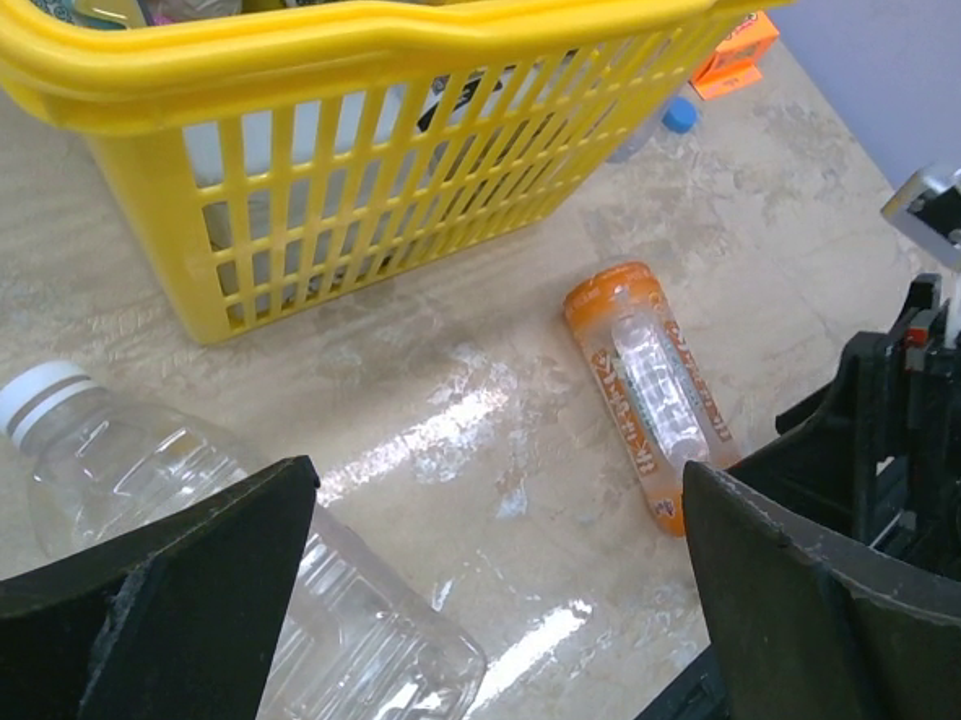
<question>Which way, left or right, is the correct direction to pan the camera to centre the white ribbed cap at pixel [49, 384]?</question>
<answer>Left</answer>
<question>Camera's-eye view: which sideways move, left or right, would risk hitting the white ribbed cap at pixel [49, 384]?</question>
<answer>Left</answer>
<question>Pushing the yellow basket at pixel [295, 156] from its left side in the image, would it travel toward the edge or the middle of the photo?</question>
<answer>The middle</answer>
